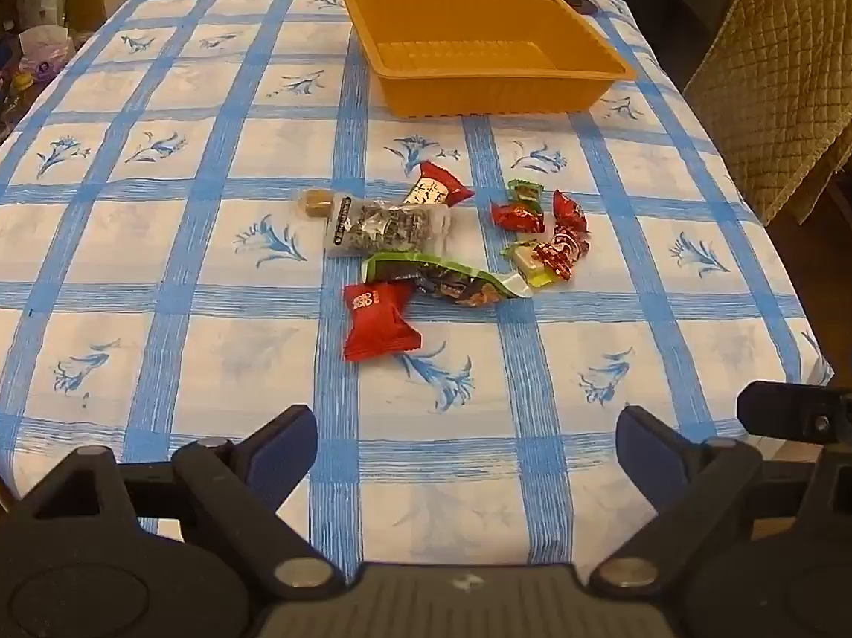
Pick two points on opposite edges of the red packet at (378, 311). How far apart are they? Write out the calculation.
Real size ≈ 4.9 cm
Edge pixels: (376, 282), (383, 357)
Size in the image = √((383 − 376)² + (357 − 282)²) = 75 px
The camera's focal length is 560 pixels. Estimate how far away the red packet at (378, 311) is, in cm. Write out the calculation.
Depth = focal length × real size ÷ size in the image = 560 × 4.9 ÷ 75 = 36.6 cm
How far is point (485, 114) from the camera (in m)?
0.541
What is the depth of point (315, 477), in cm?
29.3
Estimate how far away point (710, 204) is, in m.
0.512
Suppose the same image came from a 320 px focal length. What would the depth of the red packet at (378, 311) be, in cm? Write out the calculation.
Depth = focal length × real size ÷ size in the image = 320 × 4.9 ÷ 75 = 20.9 cm
